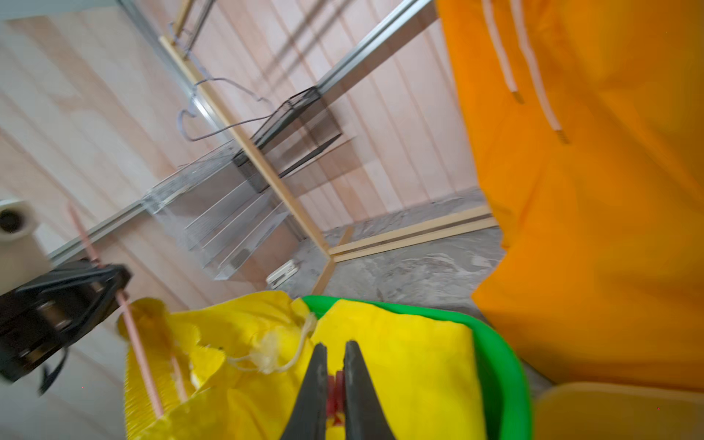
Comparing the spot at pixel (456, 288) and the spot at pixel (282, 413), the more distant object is the spot at pixel (456, 288).
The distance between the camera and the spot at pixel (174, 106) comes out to 82 cm.
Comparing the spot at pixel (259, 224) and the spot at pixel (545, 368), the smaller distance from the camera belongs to the spot at pixel (545, 368).
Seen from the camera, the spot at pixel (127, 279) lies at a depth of 25 cm.
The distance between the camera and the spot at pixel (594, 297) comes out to 25 cm.
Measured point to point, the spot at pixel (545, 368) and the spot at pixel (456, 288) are 15 cm apart.
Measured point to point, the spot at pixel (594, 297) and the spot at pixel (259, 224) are 79 cm apart.
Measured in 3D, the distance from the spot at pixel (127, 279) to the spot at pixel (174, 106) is 78 cm.
